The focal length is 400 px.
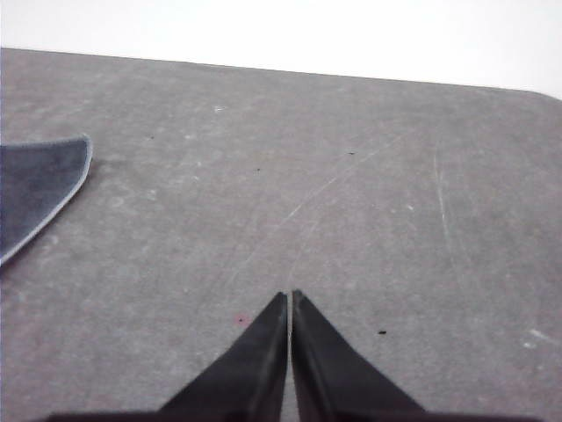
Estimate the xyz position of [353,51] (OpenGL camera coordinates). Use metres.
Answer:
(0.109, 0.266, -0.670)

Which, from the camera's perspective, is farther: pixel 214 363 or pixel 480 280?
pixel 480 280

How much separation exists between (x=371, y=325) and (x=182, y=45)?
595mm

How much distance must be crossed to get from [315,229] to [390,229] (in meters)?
0.065

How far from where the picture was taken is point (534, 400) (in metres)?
0.222

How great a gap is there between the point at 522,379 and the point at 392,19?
0.573m

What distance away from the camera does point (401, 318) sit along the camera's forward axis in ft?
0.862

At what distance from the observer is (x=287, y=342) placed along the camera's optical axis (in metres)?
0.106

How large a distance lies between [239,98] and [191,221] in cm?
29.0

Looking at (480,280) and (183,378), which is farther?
(480,280)

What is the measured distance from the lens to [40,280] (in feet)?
0.880

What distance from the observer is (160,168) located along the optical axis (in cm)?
39.6

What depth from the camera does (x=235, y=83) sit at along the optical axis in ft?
2.032

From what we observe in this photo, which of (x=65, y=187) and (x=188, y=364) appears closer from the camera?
(x=188, y=364)

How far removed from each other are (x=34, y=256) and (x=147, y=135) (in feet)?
0.666

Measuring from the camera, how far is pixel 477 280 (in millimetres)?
297

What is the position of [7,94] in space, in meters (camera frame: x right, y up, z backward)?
(-0.366, 0.150, -0.518)

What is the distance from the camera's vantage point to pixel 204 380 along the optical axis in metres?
0.076

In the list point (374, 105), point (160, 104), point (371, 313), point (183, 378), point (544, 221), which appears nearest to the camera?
point (183, 378)

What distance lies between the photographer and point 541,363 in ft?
0.794

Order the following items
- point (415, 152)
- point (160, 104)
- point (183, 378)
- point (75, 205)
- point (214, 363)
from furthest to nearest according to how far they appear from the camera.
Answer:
1. point (160, 104)
2. point (415, 152)
3. point (75, 205)
4. point (183, 378)
5. point (214, 363)

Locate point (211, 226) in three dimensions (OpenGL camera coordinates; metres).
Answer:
(-0.064, -0.014, -0.326)

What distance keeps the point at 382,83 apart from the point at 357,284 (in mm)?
480
